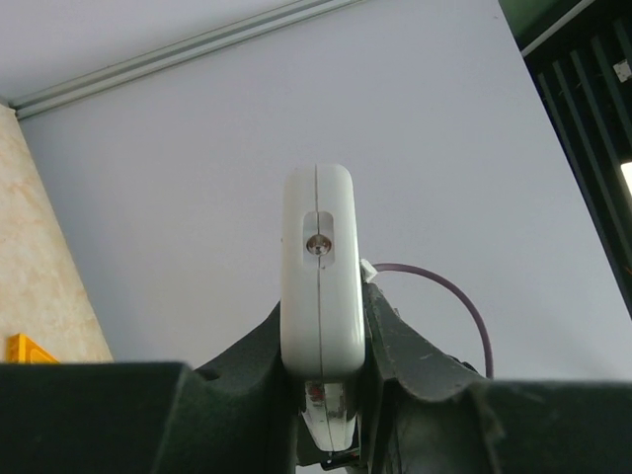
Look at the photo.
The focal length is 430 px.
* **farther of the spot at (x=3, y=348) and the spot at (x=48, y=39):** spot at (x=48, y=39)
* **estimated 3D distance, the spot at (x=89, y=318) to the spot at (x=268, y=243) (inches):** 12.7
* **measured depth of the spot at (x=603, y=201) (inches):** 92.3
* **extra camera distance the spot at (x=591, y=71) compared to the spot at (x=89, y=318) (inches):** 54.9
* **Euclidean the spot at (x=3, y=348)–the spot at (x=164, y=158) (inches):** 16.4
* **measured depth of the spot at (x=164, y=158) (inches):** 31.9
